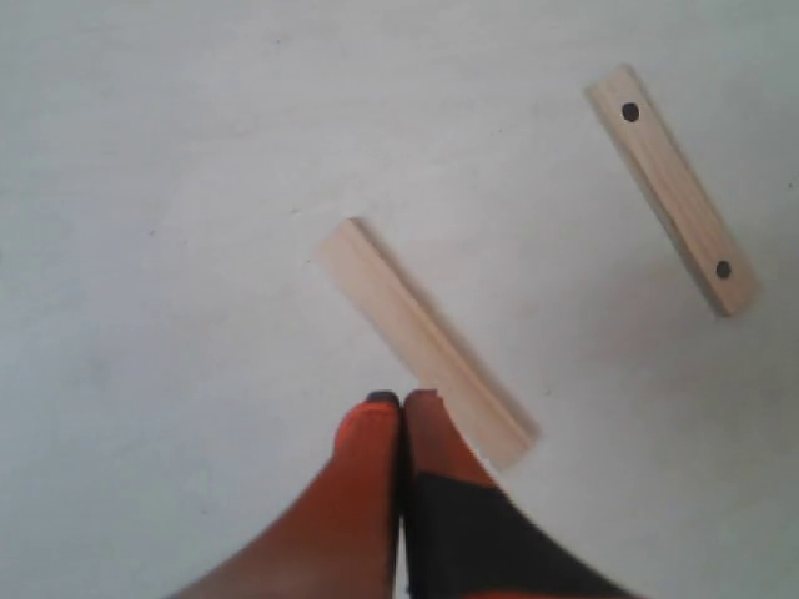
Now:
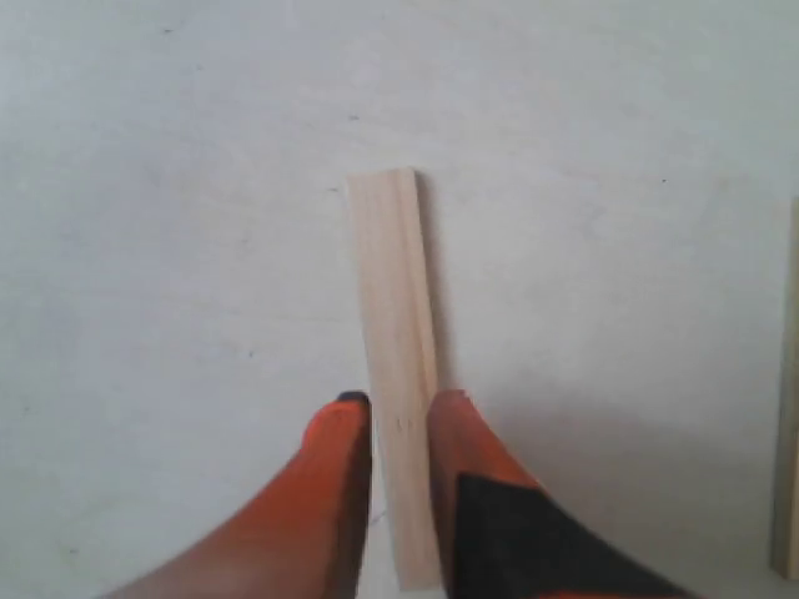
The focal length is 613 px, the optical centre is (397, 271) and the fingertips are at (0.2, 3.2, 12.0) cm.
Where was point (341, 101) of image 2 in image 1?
[283, 203]
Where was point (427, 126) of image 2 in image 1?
[342, 187]
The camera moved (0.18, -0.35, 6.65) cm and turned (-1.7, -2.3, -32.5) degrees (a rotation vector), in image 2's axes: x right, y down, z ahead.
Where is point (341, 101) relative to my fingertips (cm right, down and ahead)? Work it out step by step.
Match in image 1: (283, 203)
Lens distortion: small
Corrected for the turn = (283, 203) rotated by (1.7, 2.3, 32.5) degrees = (366, 142)
Shift in y = 142 - 101 = 41 px
Pixels from centre = 142 - 271 = -129 px
Depth = (focal length · move down - pixels from centre · move ahead) / shift = (613 · (-0.35) - (-129) · 6.65) / 41 = (-214.55 - (-857.85)) / 41 = 643.3 / 41 = 15.7 cm
Right of the camera = (x - centre x) · depth / focal length = (341 - 397) · 15.7 / 613 = -1.4 cm
Down from the camera = (y - centre y) · depth / focal length = (101 - 271) · 15.7 / 613 = -4.4 cm
Offset = (right, down, depth) - fingertips = (-1.4, -4.4, 15.7) - (0.2, 3.2, 12.0) = (-1.6, -7.6, 3.7) cm
Between the fingers? no
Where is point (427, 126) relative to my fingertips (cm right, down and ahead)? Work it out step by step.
Match in image 1: (342, 187)
Lens distortion: small
Corrected for the turn = (342, 187) rotated by (1.7, 2.3, 32.5) degrees = (424, 160)
Shift in y = 160 - 126 = 34 px
Pixels from centre = 160 - 271 = -111 px
Depth = (focal length · move down - pixels from centre · move ahead) / shift = (613 · (-0.35) - (-111) · 6.65) / 34 = (-214.55 - (-738.15)) / 34 = 523.6 / 34 = 15.4 cm
Right of the camera = (x - centre x) · depth / focal length = (427 - 397) · 15.4 / 613 = 0.8 cm
Down from the camera = (y - centre y) · depth / focal length = (126 - 271) · 15.4 / 613 = -3.6 cm
Offset = (right, down, depth) - fingertips = (0.8, -3.6, 15.4) - (0.2, 3.2, 12.0) = (0.6, -6.8, 3.4) cm
Between the fingers? no
